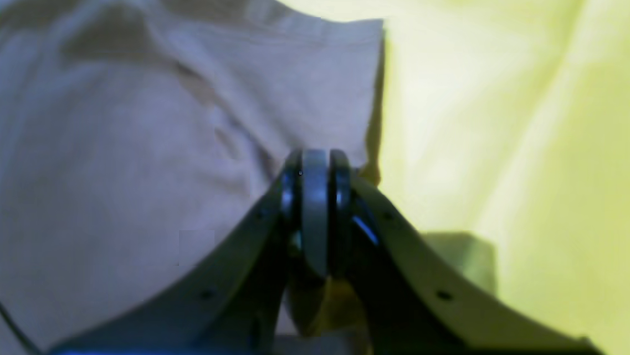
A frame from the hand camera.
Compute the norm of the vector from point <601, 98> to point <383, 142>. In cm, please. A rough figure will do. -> 11 cm.
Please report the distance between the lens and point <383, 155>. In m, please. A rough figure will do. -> 0.16 m.
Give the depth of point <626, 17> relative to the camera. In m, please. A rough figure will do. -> 0.16 m.
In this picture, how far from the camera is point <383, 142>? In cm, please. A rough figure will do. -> 16 cm.
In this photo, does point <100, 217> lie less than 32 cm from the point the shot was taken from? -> Yep.
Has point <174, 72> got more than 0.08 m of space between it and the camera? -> Yep.
